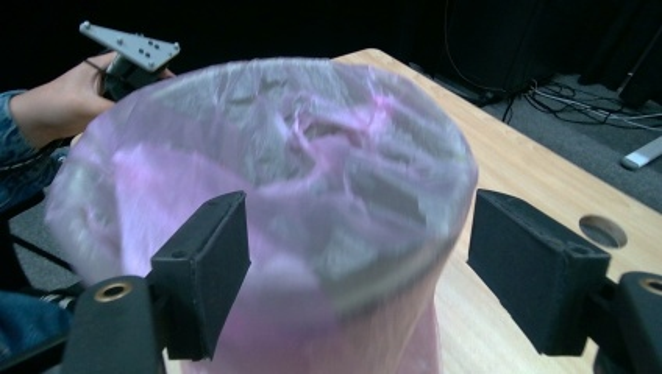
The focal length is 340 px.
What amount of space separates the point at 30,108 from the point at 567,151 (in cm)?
179.2

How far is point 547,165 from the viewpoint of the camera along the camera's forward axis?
0.477 metres

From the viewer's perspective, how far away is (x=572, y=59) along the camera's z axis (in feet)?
6.128

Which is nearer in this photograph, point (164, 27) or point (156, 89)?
point (156, 89)

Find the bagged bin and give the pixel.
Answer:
(313,170)

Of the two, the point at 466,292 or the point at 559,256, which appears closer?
the point at 559,256

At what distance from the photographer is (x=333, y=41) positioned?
62.16 inches

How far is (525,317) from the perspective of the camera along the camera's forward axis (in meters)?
0.076

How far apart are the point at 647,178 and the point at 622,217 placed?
135.7cm

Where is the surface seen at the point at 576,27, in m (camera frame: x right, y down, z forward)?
(1.202, -0.780, 1.642)

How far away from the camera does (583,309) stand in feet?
0.217

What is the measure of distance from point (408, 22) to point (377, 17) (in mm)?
162

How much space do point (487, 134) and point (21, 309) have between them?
61.0cm

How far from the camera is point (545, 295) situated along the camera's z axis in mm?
69

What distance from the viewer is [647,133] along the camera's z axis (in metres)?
1.593

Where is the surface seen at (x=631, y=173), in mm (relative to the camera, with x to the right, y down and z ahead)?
(1257, -55, 1406)

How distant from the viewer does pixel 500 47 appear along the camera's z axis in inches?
59.52

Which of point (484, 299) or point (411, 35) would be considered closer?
point (484, 299)
